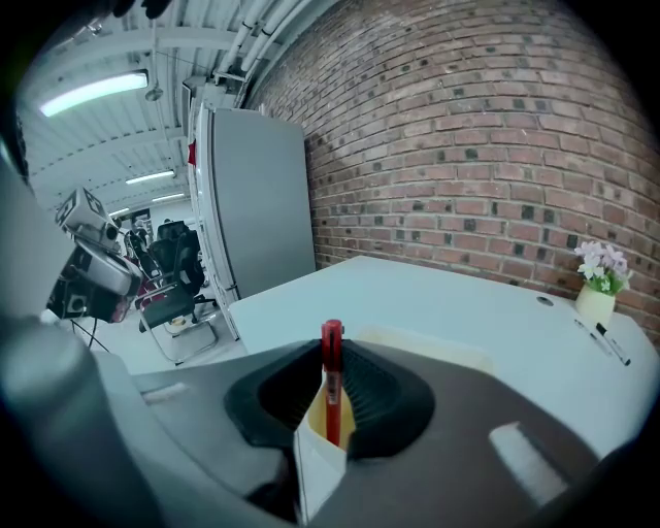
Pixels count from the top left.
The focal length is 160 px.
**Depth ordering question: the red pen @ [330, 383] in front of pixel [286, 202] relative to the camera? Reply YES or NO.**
YES

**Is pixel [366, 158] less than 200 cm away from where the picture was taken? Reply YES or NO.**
YES

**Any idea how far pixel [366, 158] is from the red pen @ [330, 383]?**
about 77.8 cm

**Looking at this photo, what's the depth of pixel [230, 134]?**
about 50.4 cm

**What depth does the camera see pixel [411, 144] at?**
about 46.0 cm

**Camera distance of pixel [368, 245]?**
about 74.6 cm

